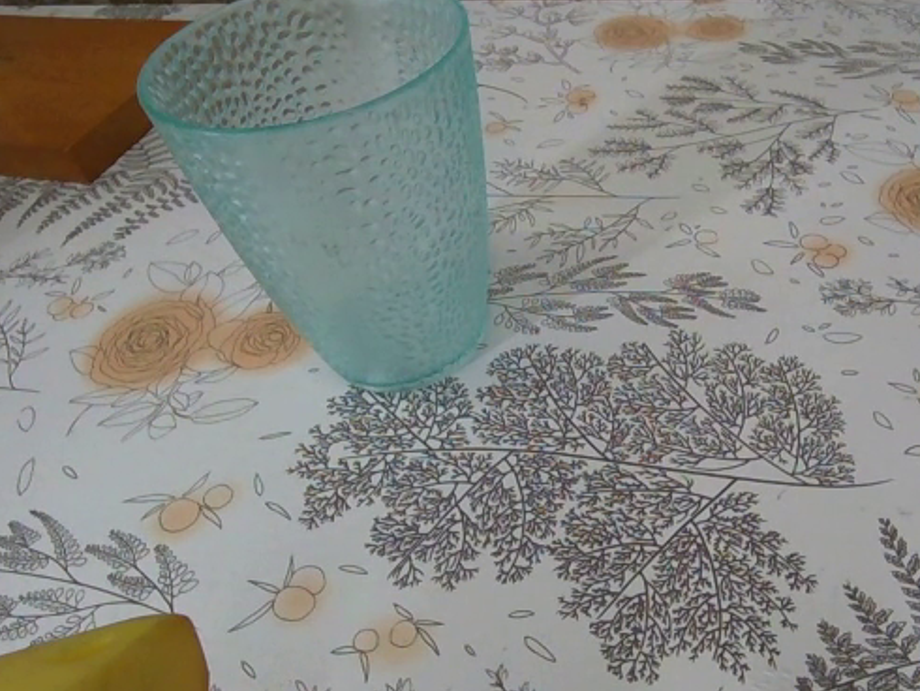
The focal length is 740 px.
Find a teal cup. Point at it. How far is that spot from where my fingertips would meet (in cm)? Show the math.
Where the fingertips would meet: pixel (568, 646), depth ≈ 9.3 cm
Teal cup: pixel (331, 171), depth ≈ 15.3 cm
Forward = object depth − fingertip depth = 15.3 − 9.3 = 6.0 cm
Right of the fingertips ≈ -4.9 cm
Down from the fingertips ≈ -7.6 cm
Distance = √(forward² + right² + down²) = √(6.0² + (-4.9)² + (-7.6)²) = 10.9 cm
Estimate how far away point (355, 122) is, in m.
0.146
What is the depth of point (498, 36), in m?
0.380
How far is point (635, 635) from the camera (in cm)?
17.1
